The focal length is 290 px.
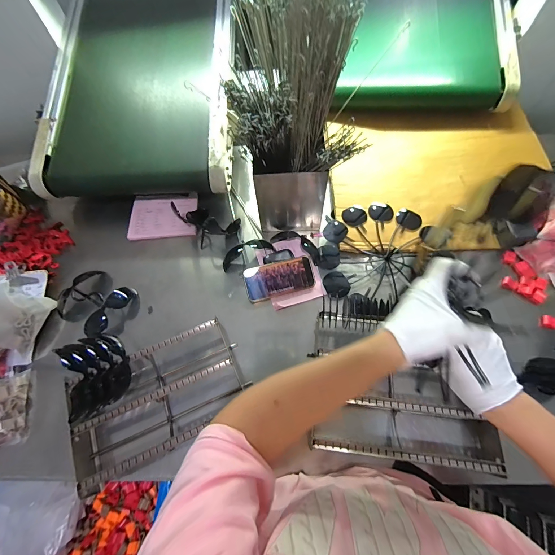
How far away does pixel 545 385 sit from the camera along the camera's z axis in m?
0.537

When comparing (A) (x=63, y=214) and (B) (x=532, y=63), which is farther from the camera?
(B) (x=532, y=63)

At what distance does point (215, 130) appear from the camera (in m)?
0.708

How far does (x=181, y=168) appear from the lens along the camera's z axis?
28.39 inches

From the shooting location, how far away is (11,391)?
572 mm

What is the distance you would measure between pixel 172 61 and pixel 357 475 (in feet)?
3.473

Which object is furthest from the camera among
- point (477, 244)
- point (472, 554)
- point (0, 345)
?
point (477, 244)

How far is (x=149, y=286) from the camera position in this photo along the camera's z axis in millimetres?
679

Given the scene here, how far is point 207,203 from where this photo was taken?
805 millimetres

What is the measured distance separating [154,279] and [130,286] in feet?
0.220

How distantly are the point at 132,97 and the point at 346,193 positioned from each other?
2.050 ft

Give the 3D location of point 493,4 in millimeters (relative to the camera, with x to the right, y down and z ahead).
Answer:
(607, -768, 807)

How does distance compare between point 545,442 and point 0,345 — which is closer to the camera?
point 545,442

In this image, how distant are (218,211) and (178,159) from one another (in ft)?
0.544

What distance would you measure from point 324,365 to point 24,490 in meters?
0.792

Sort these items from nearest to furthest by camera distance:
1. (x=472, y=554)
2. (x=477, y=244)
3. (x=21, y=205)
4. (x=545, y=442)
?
1. (x=472, y=554)
2. (x=545, y=442)
3. (x=477, y=244)
4. (x=21, y=205)

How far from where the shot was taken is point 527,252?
661 millimetres

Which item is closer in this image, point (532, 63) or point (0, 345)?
point (0, 345)

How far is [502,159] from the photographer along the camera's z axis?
769mm

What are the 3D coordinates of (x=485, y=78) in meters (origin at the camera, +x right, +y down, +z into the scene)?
(0.562, -0.536, 0.772)

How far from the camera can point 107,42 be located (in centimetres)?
82.9

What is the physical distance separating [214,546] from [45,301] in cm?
66.4

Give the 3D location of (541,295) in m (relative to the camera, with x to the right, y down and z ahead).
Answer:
(0.573, 0.040, 0.623)
